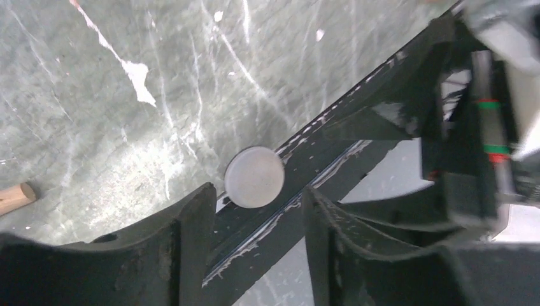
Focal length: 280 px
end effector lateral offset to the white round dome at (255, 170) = Left by 0.008m
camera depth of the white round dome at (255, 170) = 0.268m
